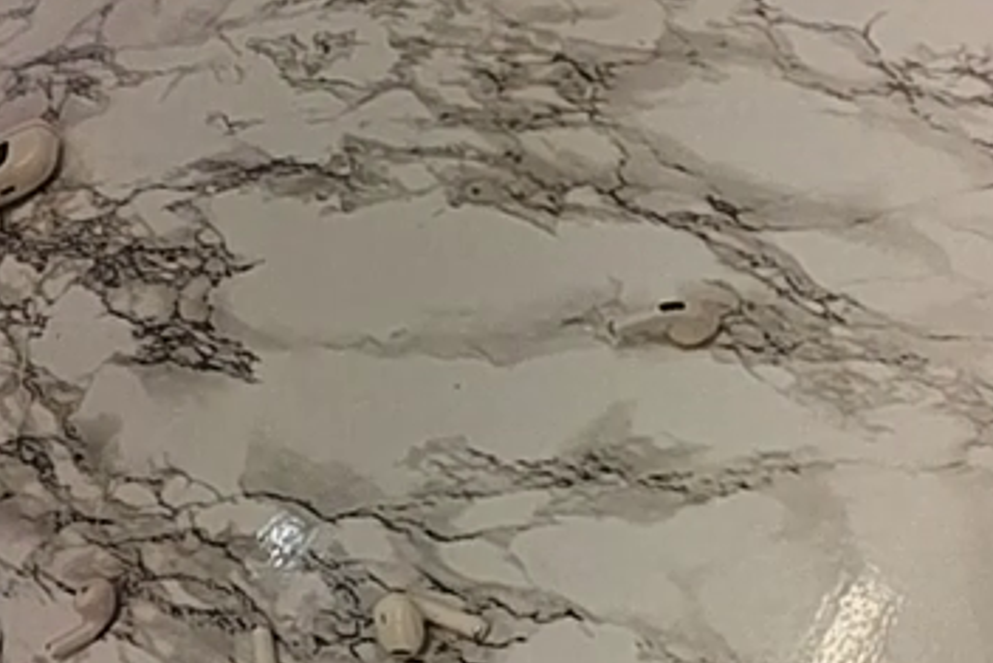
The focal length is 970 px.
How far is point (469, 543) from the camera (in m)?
0.285
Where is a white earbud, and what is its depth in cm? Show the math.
Pixel: (401, 616)
Edges: (376, 623), (483, 623)
Size in pixels = 483 - 376 = 107 px
True size ≈ 3.1 cm
Distance from the camera = focal length × true size / size in pixels = 970 × 3.1 / 107 = 28.1 cm
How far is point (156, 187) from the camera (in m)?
0.433
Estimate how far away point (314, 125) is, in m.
0.425
